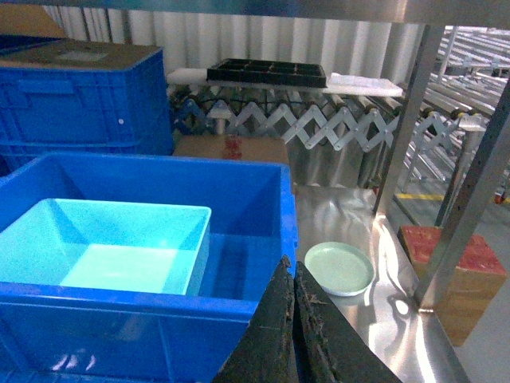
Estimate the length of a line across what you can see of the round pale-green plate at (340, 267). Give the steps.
Physical size ≈ 18.0 cm
Opposite edges: (321, 242), (360, 293)
Size in pixels = √((360 − 321)² + (293 − 242)²) = 64 px
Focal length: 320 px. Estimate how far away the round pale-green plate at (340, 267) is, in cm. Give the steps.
Distance = focal length × physical size / size in pixels = 320 × 18.0 / 64 = 90.0 cm
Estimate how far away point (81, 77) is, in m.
0.65
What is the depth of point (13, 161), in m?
0.73
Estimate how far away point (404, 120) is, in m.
0.90
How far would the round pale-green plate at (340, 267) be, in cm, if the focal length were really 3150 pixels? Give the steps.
Distance = focal length × physical size / size in pixels = 3150 × 18.0 / 64 = 885.9 cm
